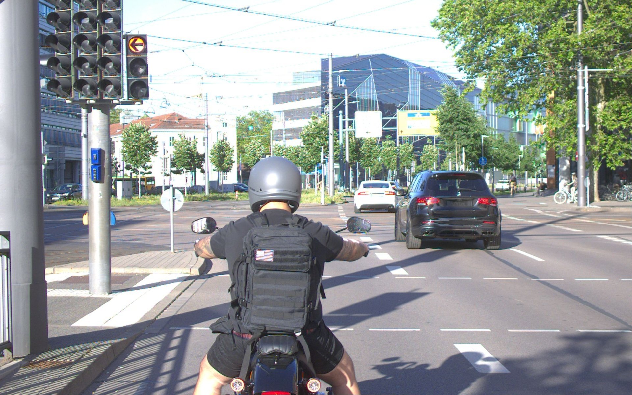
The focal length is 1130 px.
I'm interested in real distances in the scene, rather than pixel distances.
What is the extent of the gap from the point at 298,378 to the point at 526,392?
3.78 metres

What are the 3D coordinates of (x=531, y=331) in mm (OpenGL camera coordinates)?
(2187, -1372, -11316)

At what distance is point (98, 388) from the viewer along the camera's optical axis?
8.11 metres

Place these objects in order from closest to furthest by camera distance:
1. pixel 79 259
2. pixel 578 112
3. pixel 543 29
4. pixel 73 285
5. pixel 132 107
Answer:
pixel 132 107 < pixel 73 285 < pixel 79 259 < pixel 543 29 < pixel 578 112

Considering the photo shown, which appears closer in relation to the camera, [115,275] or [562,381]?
[562,381]

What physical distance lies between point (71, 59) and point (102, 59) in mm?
372

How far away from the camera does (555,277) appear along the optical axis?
694 inches

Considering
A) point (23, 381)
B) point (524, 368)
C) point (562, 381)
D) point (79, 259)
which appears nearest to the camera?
point (23, 381)

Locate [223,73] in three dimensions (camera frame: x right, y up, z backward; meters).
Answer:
(-3.82, 5.04, -47.53)

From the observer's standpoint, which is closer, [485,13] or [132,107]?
[132,107]

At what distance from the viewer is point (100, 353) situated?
29.6 ft

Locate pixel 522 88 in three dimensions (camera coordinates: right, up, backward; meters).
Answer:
(12.58, 6.34, -68.15)

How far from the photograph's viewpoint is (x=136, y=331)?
11.0m

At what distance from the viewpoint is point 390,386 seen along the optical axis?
8313 mm

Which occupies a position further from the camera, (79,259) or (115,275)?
(79,259)

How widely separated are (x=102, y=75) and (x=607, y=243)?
50.3 feet

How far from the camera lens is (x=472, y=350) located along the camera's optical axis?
33.0 ft

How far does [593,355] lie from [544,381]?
4.41 feet

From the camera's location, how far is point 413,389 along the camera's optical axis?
8207mm

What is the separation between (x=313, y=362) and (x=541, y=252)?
18114 mm

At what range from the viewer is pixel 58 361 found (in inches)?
341

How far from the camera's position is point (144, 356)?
9605mm

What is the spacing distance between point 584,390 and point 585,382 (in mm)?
310
